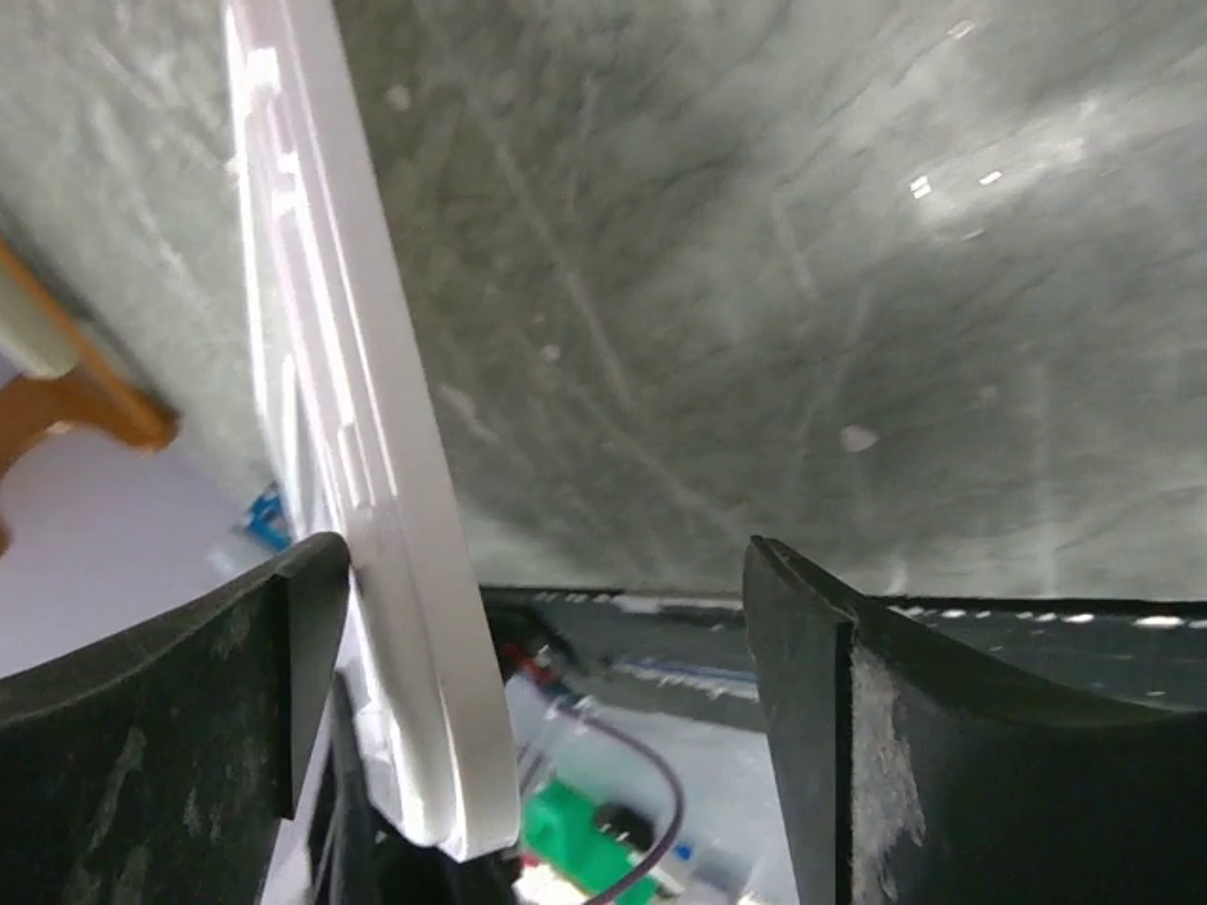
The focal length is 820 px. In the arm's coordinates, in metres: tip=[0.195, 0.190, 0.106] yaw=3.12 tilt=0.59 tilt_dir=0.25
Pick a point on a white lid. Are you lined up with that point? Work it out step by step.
White lid: at (338, 372)
Spot straight below the gripper: (547, 551)
Gap right in the picture ≈ -0.040 m
Gap up in the picture ≈ 0.026 m
Picture right, in the arm's axes = (cos(yaw), sin(yaw)) = (cos(3.12), sin(3.12)) = (-1.000, 0.022)
Picture up, in the arm's axes = (-sin(yaw), cos(yaw)) = (-0.022, -1.000)
Move = gap right × picture right + gap up × picture up = -0.040 × (-1.000, 0.022) + 0.026 × (-0.022, -1.000) = (0.039, -0.027) m
Target = tip + move = (0.195, 0.190) + (0.039, -0.027) = (0.234, 0.163) m
Length of the move = √(0.039² + (-0.027)²) = 0.047 m
Lined up (within 0.02 m)? 0.047 ≥ 0.02, so no
